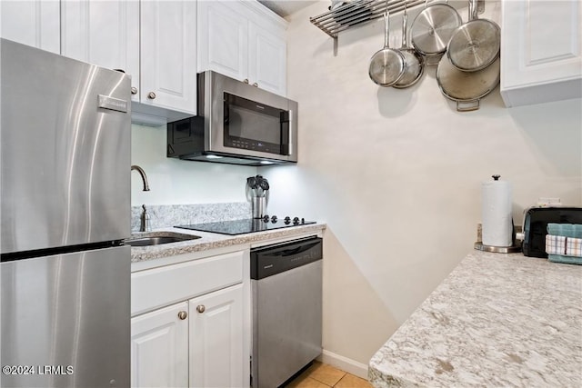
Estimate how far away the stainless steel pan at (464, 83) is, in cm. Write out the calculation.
Opposite edges: (436, 78), (500, 78)
Real size ~ 33.7 cm
Size in pixels = 500 - 436 = 64 px
Focal length ~ 300 px
Distance from the camera = focal length * real size / size in pixels = 300 * 33.7 / 64 = 158.0 cm
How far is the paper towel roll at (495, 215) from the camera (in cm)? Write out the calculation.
Opposite edges: (497, 174), (497, 247)
Real size ~ 31.9 cm
Size in pixels = 247 - 174 = 73 px
Distance from the camera = focal length * real size / size in pixels = 300 * 31.9 / 73 = 131.1 cm
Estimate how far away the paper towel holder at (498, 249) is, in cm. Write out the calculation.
Opposite edges: (476, 237), (522, 240)
Real size ~ 20.2 cm
Size in pixels = sqrt((522 - 476)**2 + (240 - 237)**2) = 46 px
Distance from the camera = focal length * real size / size in pixels = 300 * 20.2 / 46 = 131.7 cm
